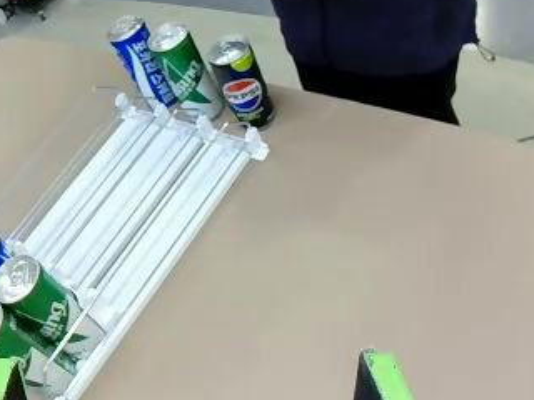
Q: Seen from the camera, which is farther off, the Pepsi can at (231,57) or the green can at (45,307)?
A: The Pepsi can.
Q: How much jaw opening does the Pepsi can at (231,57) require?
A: 4.8 centimeters.
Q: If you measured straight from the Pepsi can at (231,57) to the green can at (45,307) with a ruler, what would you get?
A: 33.0 centimeters.
